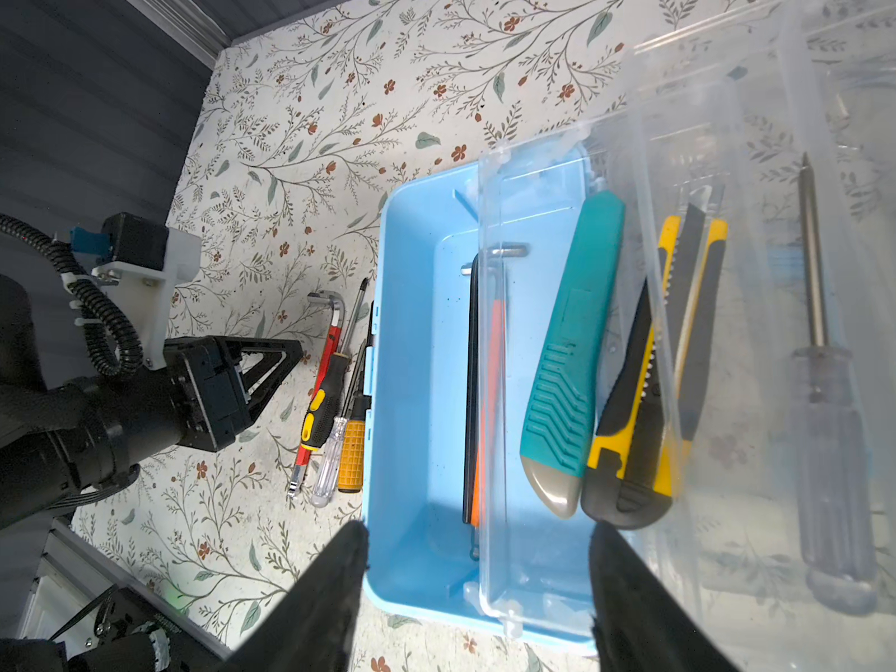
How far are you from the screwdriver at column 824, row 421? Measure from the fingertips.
roughly 119 millimeters
